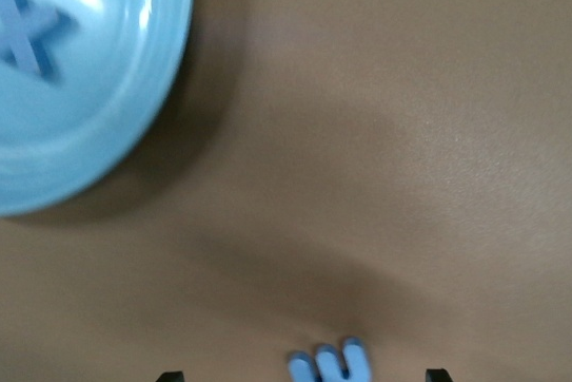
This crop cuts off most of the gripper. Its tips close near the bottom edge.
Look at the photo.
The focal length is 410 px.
- Compute the x-y correction (gripper frame, no approach) needed to point the gripper at the blue plate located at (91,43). In centimeters, please. Round it.
- 9 cm left, 14 cm up.
- How far past the fingertips, in the pointing direction, is the blue plate? In centimeters, please. Round it.
- 3 cm.
